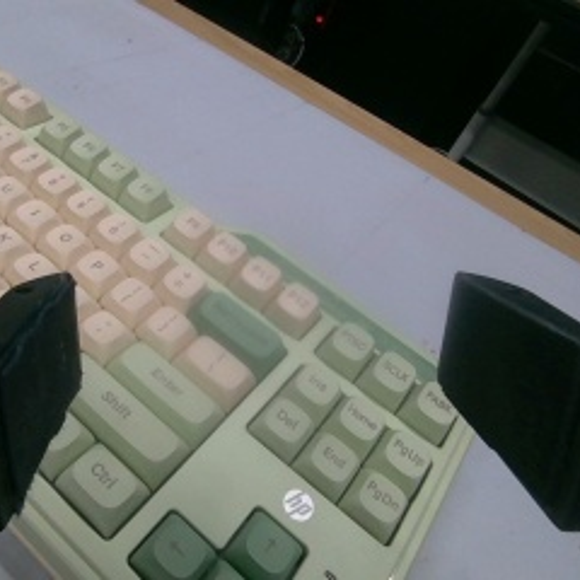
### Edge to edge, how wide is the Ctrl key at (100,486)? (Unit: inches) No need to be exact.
1 in

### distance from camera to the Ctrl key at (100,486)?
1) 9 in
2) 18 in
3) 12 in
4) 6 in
4) 6 in

